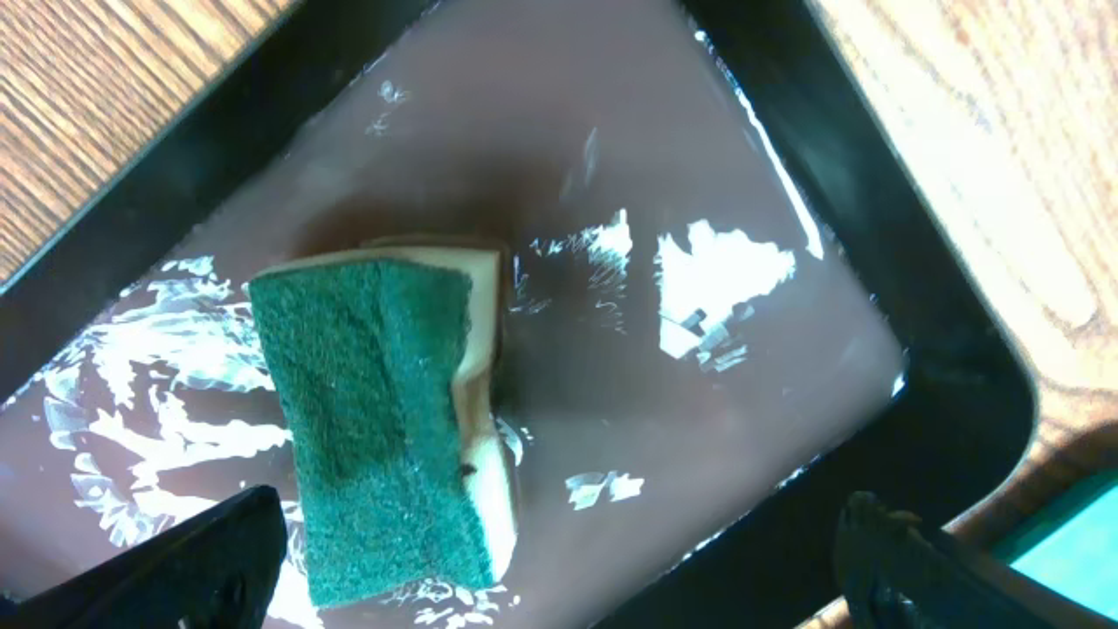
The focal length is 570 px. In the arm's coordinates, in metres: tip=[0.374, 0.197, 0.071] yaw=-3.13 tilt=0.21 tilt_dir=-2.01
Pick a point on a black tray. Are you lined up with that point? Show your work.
Black tray: pixel (933, 455)
Spot straight below the gripper: (535, 366)
Error right in the picture ≈ 0.112 m
Error up in the picture ≈ -0.021 m
Picture right, in the arm's axes = (cos(yaw), sin(yaw)) = (cos(-3.13), sin(-3.13)) = (-1.000, -0.012)
Picture up, in the arm's axes = (-sin(yaw), cos(yaw)) = (0.012, -1.000)
Move = error right × picture right + error up × picture up = 0.112 × (-1.000, -0.012) + (-0.021) × (0.012, -1.000) = (-0.112, 0.020) m
Target = tip + move = (0.374, 0.197) + (-0.112, 0.020) = (0.262, 0.217) m
Distance to move = √((-0.112)² + 0.020²) = 0.114 m
Lined up (within 0.02 m)? 0.114 ≥ 0.02, so no
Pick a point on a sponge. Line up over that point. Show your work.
Sponge: pixel (374, 315)
Spot straight below the gripper: (535, 366)
Error right in the picture ≈ -0.035 m
Error up in the picture ≈ 0.026 m
Picture right, in the arm's axes = (cos(yaw), sin(yaw)) = (cos(-3.13), sin(-3.13)) = (-1.000, -0.012)
Picture up, in the arm's axes = (-sin(yaw), cos(yaw)) = (0.012, -1.000)
Move = error right × picture right + error up × picture up = -0.035 × (-1.000, -0.012) + 0.026 × (0.012, -1.000) = (0.035, -0.026) m
Target = tip + move = (0.374, 0.197) + (0.035, -0.026) = (0.409, 0.171) m
Distance to move = √(0.035² + (-0.026)²) = 0.044 m
Lined up before the move (within 0.02 m)? 0.044 ≥ 0.02, so no
